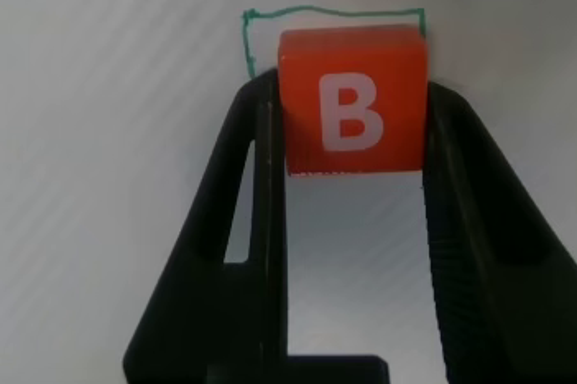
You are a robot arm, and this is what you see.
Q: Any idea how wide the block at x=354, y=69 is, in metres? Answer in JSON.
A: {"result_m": 0.029}
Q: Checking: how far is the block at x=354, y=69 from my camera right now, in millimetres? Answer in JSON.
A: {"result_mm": 106}
